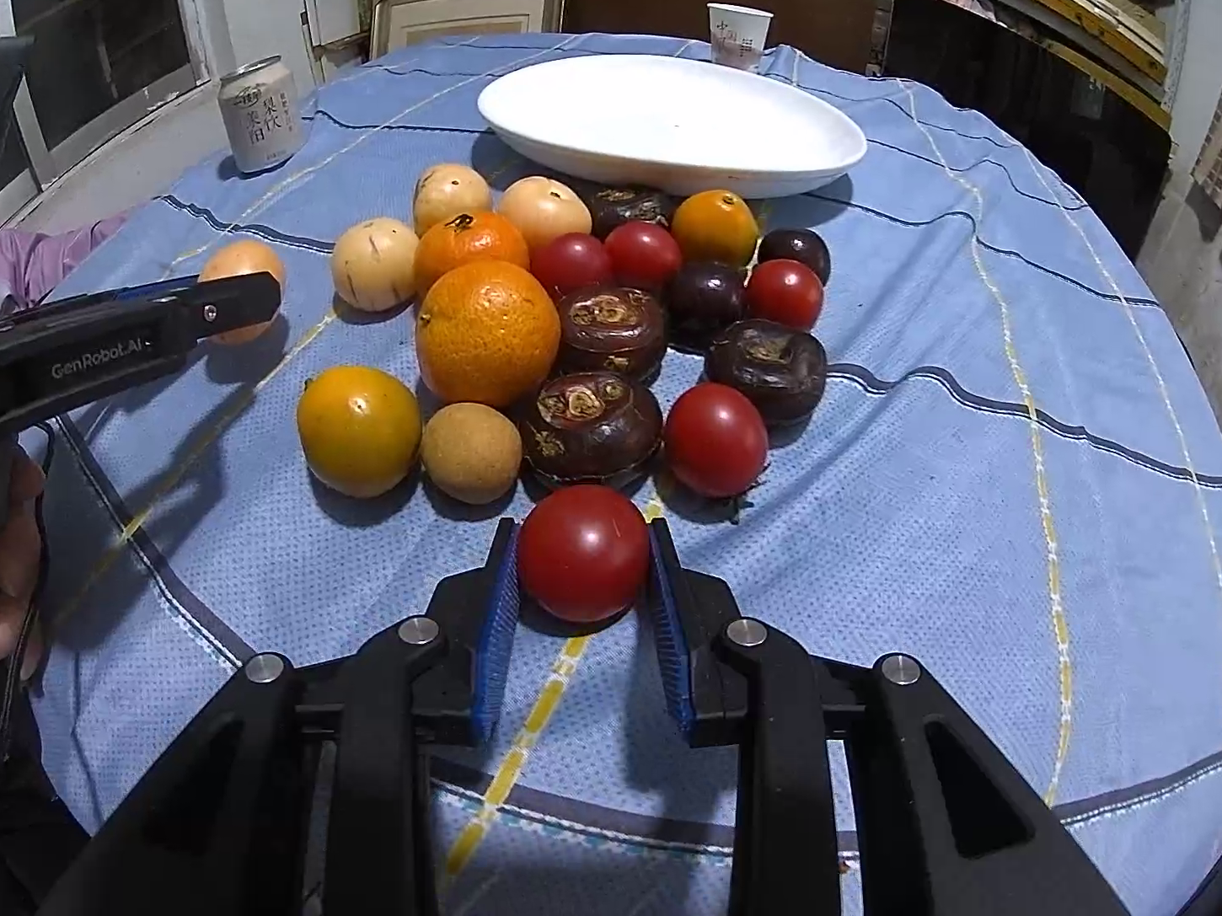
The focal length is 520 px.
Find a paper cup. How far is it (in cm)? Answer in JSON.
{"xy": [738, 32], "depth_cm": 43.3}
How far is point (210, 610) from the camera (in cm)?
11.4
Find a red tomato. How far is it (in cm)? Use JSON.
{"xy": [583, 549], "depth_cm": 10.4}
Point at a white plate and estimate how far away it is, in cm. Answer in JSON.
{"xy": [682, 127], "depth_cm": 32.5}
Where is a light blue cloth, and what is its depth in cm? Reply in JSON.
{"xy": [925, 519], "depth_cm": 13.6}
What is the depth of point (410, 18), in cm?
119.8
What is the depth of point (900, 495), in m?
0.142
